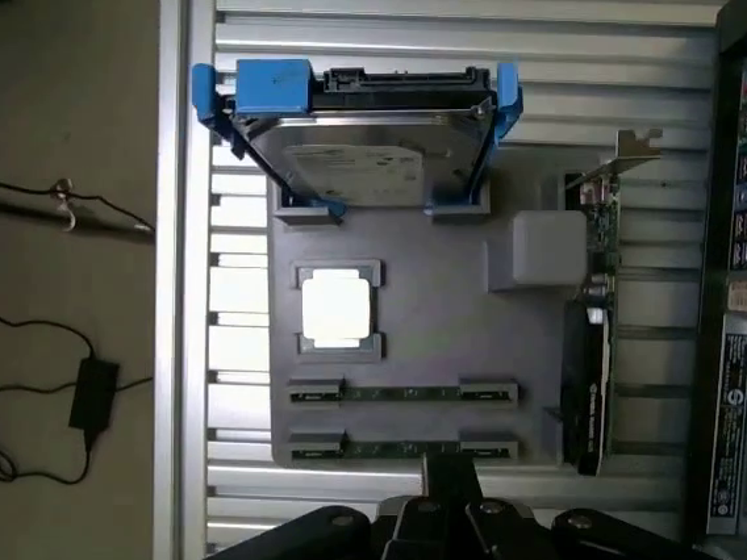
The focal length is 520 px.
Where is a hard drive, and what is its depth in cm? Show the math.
Location: (350, 138)
Edge pixels: (221, 135), (497, 140)
Size in the image = √((497 − 221)² + (140 − 135)²) = 276 px
Real size ≈ 11.1 cm
Distance = focal length × real size / size in the image = 520 × 11.1 / 276 = 20.9 cm
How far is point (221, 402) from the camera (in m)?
0.351
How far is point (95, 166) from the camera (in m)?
1.182
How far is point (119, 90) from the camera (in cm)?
117.2
